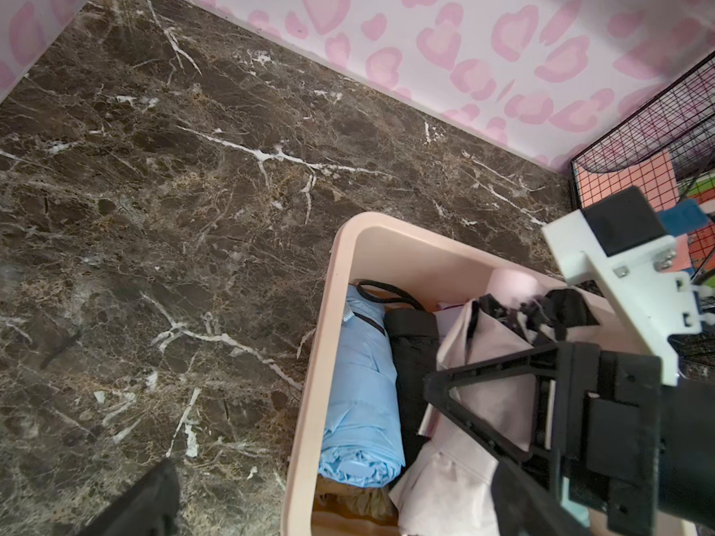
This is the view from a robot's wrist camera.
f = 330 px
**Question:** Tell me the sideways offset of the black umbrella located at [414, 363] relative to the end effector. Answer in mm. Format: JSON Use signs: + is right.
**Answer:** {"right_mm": 65}

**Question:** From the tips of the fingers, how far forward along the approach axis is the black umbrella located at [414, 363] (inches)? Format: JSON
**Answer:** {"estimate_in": 5.9}

